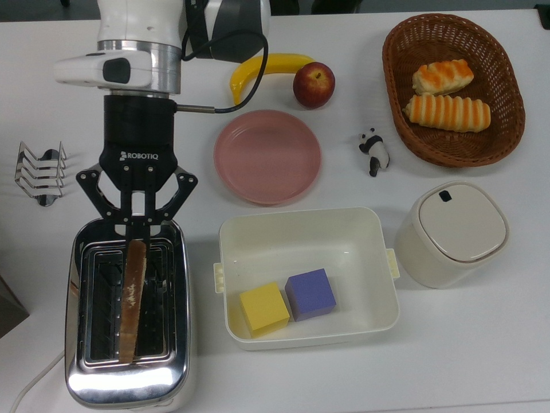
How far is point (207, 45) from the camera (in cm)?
60.2
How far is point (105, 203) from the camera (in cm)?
55.5
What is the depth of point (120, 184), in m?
0.55
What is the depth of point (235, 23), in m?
0.58
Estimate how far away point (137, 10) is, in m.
0.51
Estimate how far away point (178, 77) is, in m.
0.55
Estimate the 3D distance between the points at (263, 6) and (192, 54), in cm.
10.3
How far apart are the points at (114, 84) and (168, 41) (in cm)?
7.1
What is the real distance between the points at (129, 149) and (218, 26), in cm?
17.5
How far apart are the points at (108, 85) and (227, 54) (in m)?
0.15
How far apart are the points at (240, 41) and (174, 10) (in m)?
0.09
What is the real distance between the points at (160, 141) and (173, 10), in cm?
13.7
